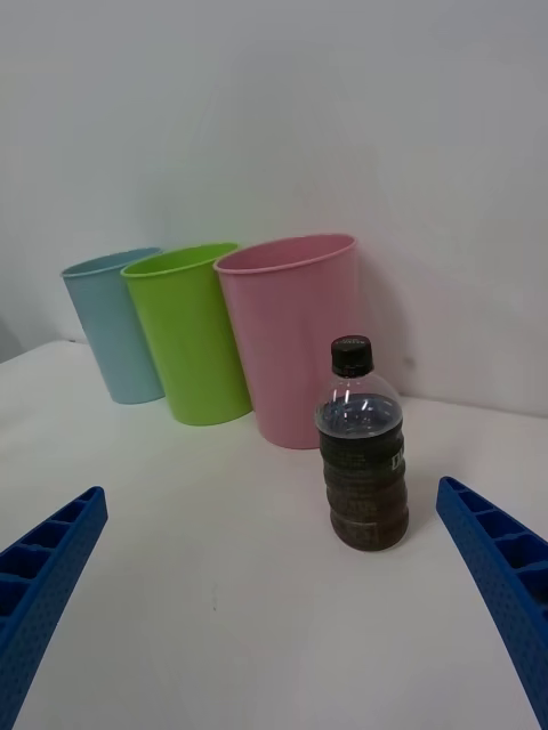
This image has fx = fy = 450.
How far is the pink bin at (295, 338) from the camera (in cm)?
52.0
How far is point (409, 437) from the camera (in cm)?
52.1
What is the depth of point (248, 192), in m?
0.618
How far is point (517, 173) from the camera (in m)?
0.431
